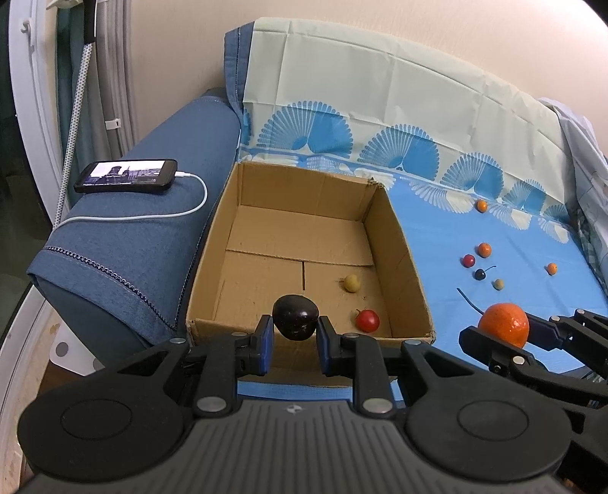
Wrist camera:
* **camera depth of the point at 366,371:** 0.076 metres
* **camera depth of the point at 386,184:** 0.765 metres
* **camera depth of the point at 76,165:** 0.642 metres
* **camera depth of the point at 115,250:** 0.275 metres
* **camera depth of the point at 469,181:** 0.813 metres
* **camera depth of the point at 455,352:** 0.417 metres
